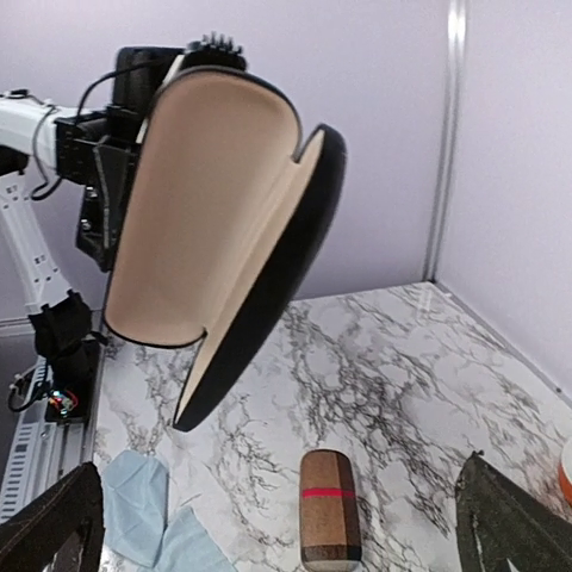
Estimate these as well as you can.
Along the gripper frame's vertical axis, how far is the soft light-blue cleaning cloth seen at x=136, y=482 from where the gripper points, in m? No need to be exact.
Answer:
Move 0.32 m down.
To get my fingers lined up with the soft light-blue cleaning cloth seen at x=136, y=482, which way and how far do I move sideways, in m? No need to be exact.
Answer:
About 0.17 m to the left.
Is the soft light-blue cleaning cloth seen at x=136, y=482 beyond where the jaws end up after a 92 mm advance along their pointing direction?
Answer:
yes
